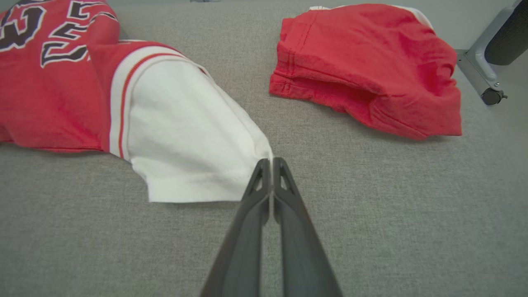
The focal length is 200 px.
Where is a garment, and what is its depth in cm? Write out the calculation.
Location: (365, 61)
Edges: (278, 43), (455, 83)
Span in the image = √((455 − 278)² + (83 − 43)²) = 181 px
Physical span ≈ 15.1 cm
Distance = focal length × physical span ÷ span in the image = 200 × 15.1 ÷ 181 = 16.7 cm
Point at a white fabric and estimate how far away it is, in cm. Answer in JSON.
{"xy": [196, 145], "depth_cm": 11.6}
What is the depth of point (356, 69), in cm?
16.0
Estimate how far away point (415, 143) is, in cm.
17.0
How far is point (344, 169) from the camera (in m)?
0.155
